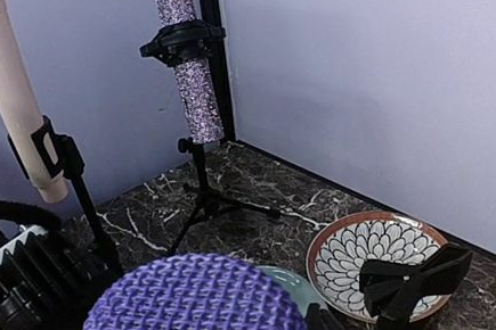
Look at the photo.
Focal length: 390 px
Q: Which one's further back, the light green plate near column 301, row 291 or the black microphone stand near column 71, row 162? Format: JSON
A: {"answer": "light green plate"}
